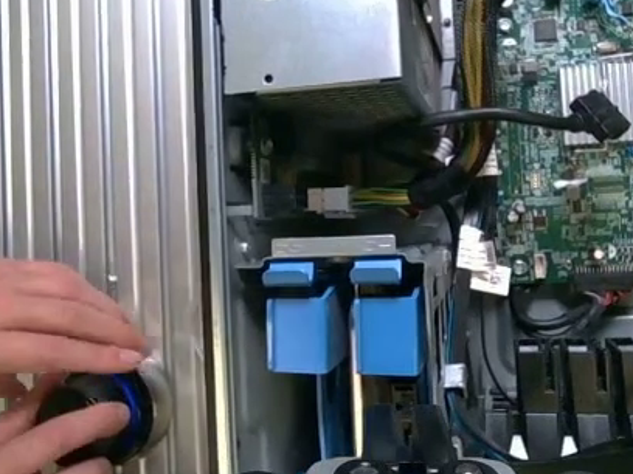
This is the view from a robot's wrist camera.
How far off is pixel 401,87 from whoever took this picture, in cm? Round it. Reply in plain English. The distance from the camera to pixel 401,87 is 21cm.
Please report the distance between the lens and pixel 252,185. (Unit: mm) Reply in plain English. The camera sees pixel 252,185 at a depth of 237mm.
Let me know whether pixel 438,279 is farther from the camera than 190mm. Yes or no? Yes
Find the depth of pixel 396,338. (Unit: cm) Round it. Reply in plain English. Measured from the camera, pixel 396,338 is 21cm away.
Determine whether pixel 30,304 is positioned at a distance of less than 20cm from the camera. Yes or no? No
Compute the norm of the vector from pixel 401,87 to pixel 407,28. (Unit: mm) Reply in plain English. Taking depth into account, pixel 401,87 and pixel 407,28 are 23mm apart.
